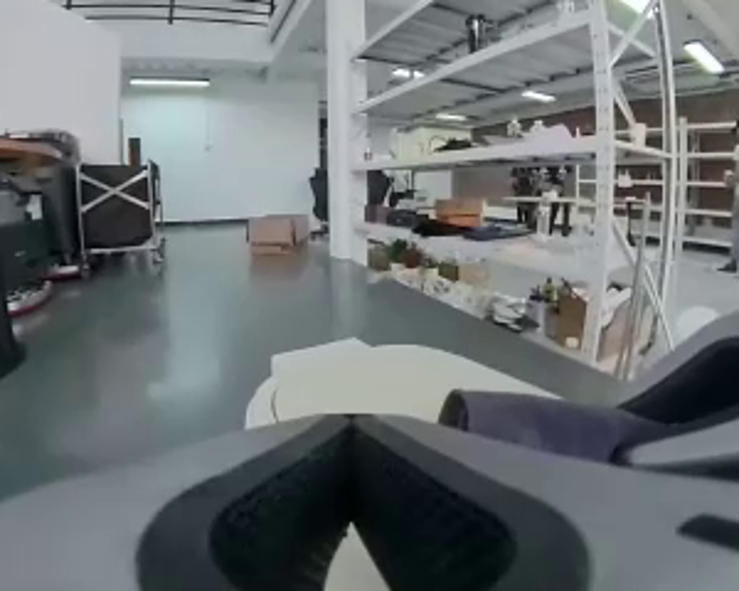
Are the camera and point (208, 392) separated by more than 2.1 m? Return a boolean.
False
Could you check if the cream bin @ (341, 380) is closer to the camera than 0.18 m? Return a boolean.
False
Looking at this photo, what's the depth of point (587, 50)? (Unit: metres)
1.19 m
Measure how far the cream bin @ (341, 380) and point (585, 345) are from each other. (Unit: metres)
1.16 m
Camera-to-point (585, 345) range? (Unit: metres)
1.19 m
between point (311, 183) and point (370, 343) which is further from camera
Point (311, 183)
